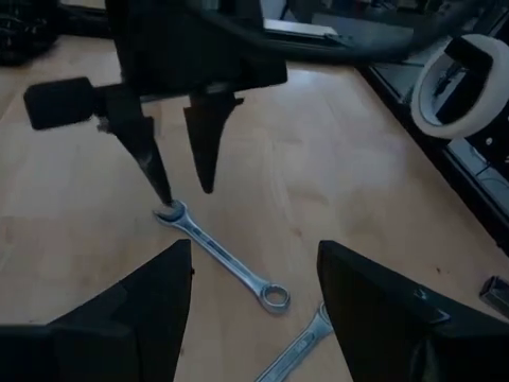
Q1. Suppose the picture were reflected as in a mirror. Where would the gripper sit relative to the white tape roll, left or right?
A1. Right

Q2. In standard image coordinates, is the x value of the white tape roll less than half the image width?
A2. No

